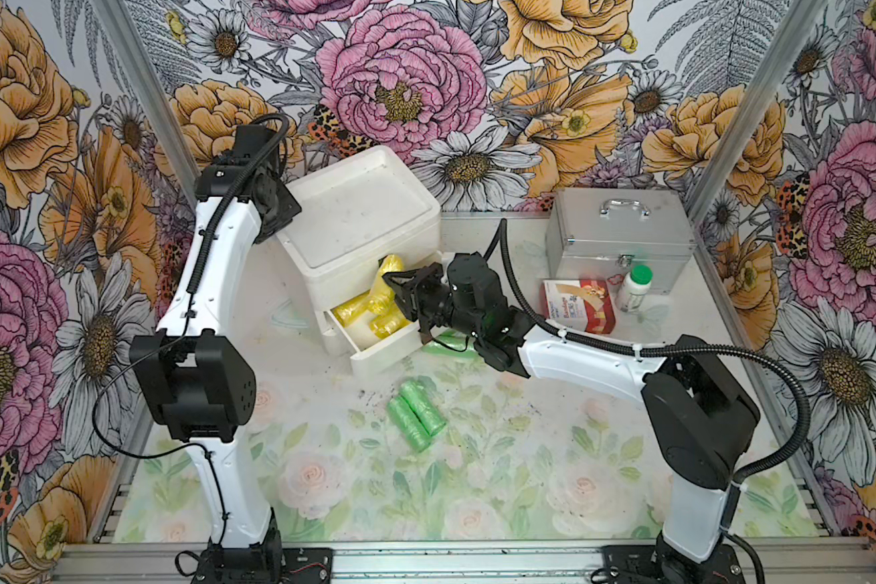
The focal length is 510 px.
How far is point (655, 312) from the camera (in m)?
1.063
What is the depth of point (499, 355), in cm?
66.5
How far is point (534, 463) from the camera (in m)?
0.866
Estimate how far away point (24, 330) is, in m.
0.705
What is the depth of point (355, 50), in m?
0.961
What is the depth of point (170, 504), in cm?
82.3
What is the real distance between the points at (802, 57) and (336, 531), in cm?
114.3
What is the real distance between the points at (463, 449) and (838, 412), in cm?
62.6
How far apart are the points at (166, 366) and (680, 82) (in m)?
1.026
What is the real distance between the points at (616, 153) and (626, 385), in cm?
75.2
